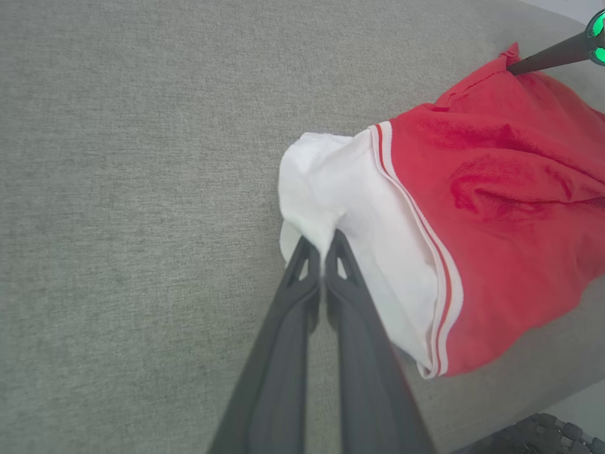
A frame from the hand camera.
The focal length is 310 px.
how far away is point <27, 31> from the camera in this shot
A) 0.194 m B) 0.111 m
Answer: A
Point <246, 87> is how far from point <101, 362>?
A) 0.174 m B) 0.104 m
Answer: A
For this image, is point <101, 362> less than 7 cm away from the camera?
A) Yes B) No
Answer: B
